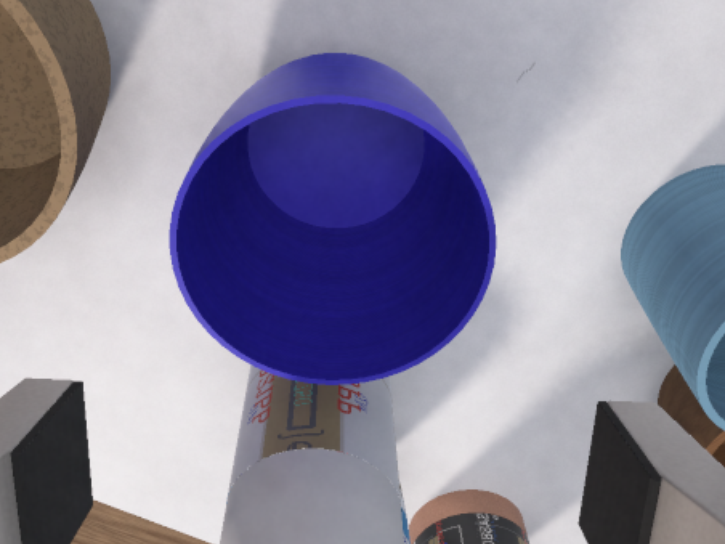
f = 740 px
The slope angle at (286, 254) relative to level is 79 deg.
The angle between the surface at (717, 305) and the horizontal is 90 deg.
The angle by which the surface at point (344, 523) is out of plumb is 24 deg.
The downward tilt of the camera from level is 60 deg.
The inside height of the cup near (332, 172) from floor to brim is 81 millimeters.
